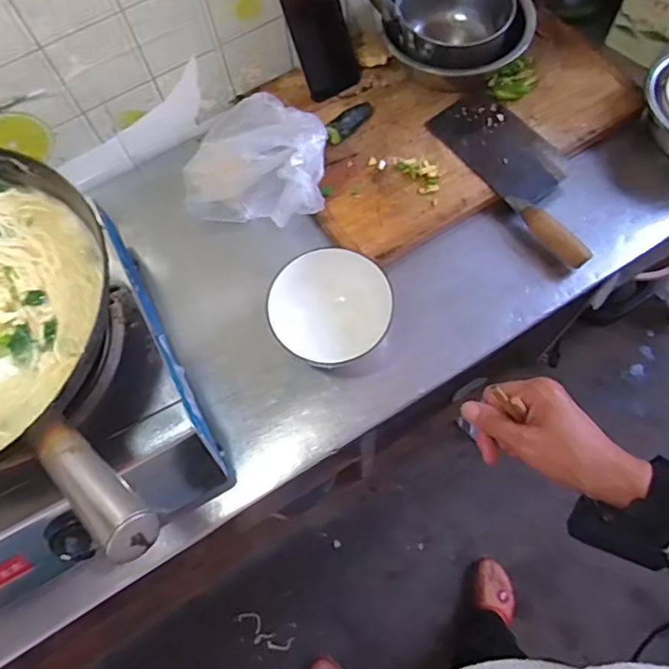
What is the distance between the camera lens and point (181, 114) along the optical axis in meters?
0.774

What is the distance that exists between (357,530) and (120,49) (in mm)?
1058

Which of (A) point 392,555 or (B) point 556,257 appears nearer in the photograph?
(B) point 556,257

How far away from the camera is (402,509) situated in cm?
132.2

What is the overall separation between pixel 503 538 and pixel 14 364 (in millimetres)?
1121

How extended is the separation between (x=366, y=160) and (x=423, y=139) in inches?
3.43

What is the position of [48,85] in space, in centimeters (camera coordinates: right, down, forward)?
(-33.4, -29.2, 64.1)

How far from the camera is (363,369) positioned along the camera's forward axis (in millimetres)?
677

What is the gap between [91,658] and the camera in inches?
46.14

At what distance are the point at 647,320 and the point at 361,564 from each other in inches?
37.11

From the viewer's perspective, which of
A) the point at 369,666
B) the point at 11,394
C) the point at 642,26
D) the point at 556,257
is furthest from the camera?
the point at 369,666

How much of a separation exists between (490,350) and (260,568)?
2.768ft

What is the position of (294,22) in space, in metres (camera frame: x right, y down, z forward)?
(-0.053, -0.415, 0.723)

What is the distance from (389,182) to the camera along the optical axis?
73.1cm

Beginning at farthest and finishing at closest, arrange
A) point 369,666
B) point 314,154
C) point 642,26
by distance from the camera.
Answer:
point 369,666 > point 642,26 > point 314,154

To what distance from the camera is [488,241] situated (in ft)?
2.332

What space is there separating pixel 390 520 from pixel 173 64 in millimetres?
1042

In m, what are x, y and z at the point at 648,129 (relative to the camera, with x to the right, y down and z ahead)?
(0.434, -0.283, 0.760)

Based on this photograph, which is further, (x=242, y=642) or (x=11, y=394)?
(x=242, y=642)

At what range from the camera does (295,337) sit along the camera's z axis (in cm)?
67.0

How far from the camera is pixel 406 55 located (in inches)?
29.22

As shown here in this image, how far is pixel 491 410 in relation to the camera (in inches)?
18.10

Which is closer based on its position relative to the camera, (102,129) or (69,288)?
(69,288)
